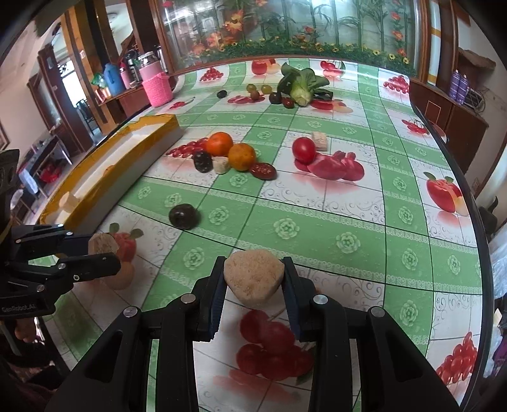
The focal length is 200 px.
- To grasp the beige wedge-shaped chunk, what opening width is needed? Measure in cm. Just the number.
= 2.9
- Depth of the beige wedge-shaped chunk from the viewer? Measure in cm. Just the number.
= 9.3
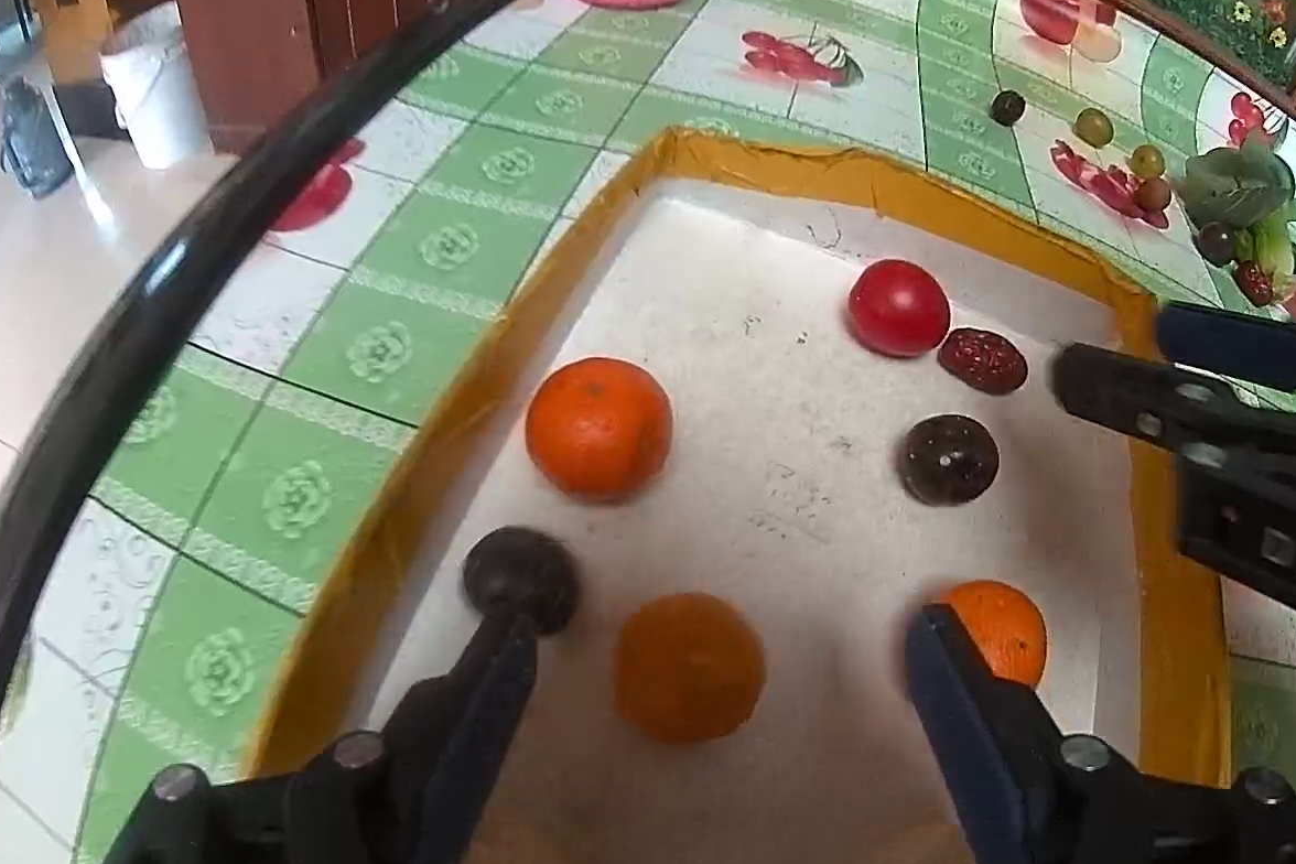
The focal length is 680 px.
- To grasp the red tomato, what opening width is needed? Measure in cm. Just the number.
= 3.3
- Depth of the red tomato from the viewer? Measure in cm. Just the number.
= 19.5
